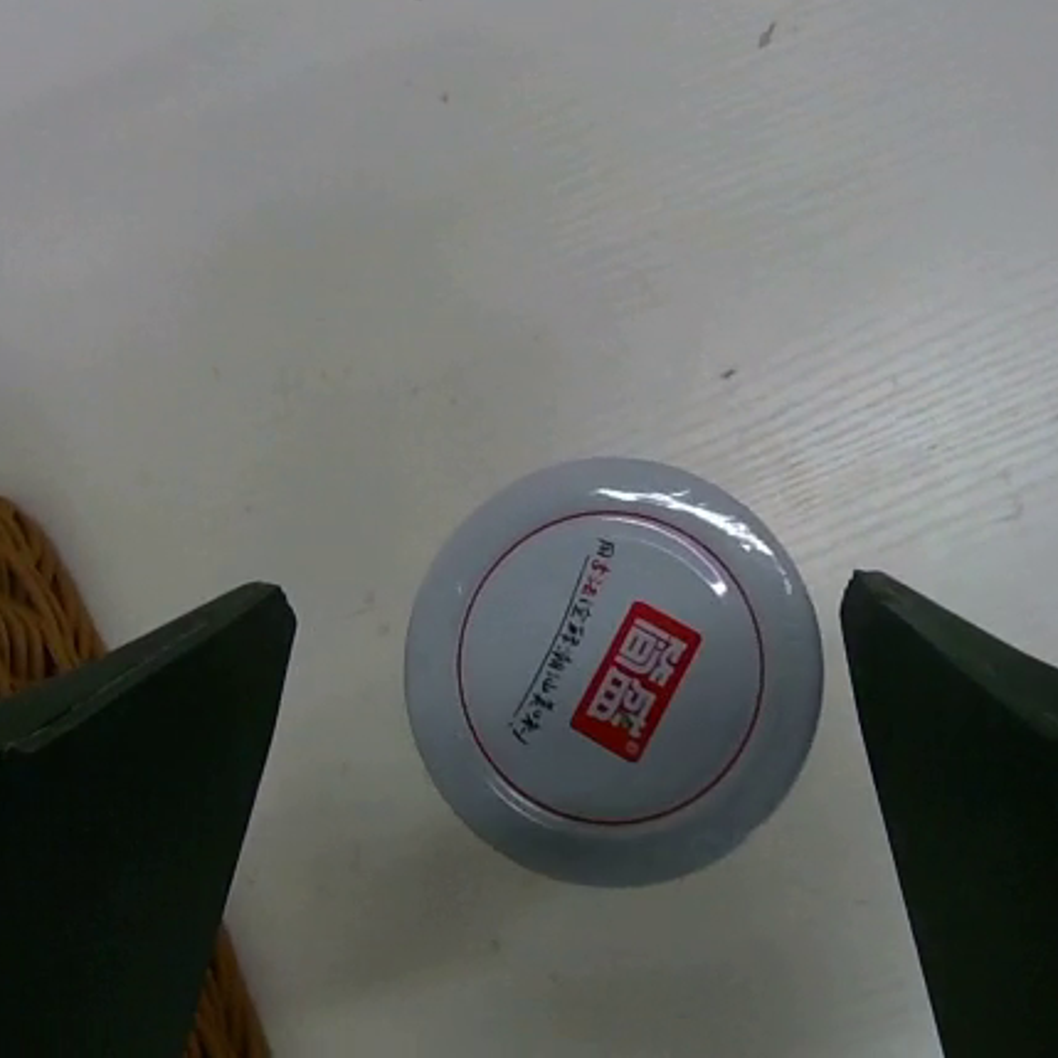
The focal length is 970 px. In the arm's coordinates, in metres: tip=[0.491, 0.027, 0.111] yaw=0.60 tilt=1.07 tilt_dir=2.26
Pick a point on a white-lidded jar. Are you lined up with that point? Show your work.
White-lidded jar: at (617, 644)
Spot straight below the gripper: (563, 600)
Offset right in the picture ≈ 0.010 m
Offset up in the picture ≈ -0.007 m
Picture right, in the arm's axes = (cos(yaw), sin(yaw)) = (cos(0.60), sin(0.60)) = (0.825, 0.565)
Picture up, in the arm's axes = (-sin(yaw), cos(yaw)) = (-0.565, 0.825)
Move = offset right * picture right + offset up * picture up = 0.010 * (0.825, 0.565) + (-0.007) * (-0.565, 0.825) = (0.012, 0.000) m
New position = tip + move = (0.491, 0.027) + (0.012, 0.000) = (0.503, 0.027) m
Distance to move = sqrt(0.012^2 + 0.000^2) = 0.012 m
Lined up (within 0.02 m)? 0.012 < 0.02, so yes
